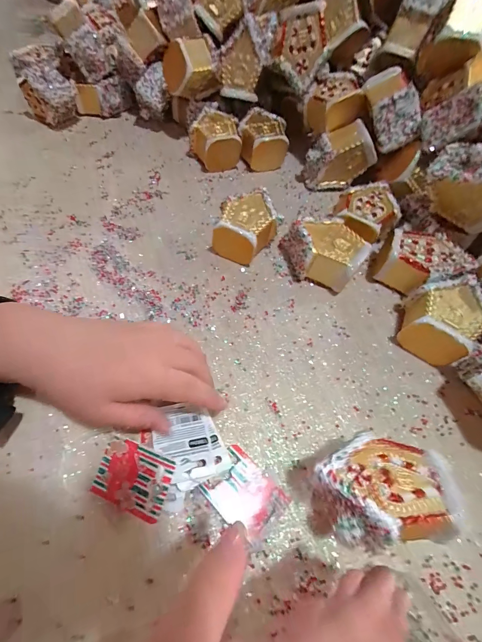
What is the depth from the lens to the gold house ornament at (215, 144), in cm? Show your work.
Edges: (210, 107), (210, 172)
Real size across the view ~ 9.0 cm
Apparent size = 172 - 107 = 65 px
Focal length ~ 310 px
Depth = focal length * real size / apparent size = 310 * 9.0 / 65 = 42.9 cm
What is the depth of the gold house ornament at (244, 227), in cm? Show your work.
Edges: (246, 193), (246, 265)
Real size across the view ~ 8.2 cm
Apparent size = 265 - 193 = 72 px
Depth = focal length * real size / apparent size = 310 * 8.2 / 72 = 35.3 cm
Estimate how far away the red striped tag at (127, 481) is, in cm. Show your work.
Edges: (101, 461), (167, 495)
Real size across the view ~ 5.5 cm
Apparent size = sqrt((167 - 101)**2 + (495 - 461)**2) = 74 px
Depth = focal length * real size / apparent size = 310 * 5.5 / 74 = 23.0 cm
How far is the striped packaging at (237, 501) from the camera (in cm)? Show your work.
Edges: (204, 482), (261, 540)
Real size across the view ~ 6.2 cm
Apparent size = sqrt((261 - 204)**2 + (540 - 482)**2) = 81 px
Depth = focal length * real size / apparent size = 310 * 6.2 / 81 = 23.7 cm
